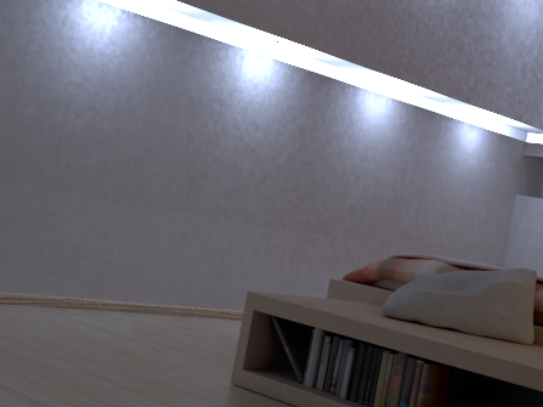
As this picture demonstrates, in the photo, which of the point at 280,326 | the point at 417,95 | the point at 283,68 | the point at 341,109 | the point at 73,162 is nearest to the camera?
the point at 280,326

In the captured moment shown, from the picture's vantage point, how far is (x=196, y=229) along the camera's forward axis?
16.8 feet

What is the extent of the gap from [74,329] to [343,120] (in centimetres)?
223

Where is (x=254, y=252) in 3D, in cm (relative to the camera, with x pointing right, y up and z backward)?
(-8, -24, -542)

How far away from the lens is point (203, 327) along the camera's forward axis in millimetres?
4838

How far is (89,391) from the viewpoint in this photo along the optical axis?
2.98 metres

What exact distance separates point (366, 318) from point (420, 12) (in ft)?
9.45

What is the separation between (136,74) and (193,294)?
43.5 inches

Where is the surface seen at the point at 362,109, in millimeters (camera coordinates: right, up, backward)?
(498, 511, -5863)

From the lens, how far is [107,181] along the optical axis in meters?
4.72

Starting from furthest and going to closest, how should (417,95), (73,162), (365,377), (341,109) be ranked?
(417,95) → (341,109) → (73,162) → (365,377)

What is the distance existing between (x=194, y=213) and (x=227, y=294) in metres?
0.48

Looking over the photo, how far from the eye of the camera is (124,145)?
4.76m

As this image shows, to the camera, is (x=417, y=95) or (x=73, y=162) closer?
(x=73, y=162)

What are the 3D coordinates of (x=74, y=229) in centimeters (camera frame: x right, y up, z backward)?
(-84, -11, -463)

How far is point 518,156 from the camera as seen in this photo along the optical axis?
7027 millimetres

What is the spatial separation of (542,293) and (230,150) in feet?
6.63

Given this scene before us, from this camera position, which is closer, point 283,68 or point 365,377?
point 365,377

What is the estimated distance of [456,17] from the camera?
5.99m

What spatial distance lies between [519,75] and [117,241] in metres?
2.94

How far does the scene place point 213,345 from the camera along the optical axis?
4.32 m

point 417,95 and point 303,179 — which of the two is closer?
point 303,179

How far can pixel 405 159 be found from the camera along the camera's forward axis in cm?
619
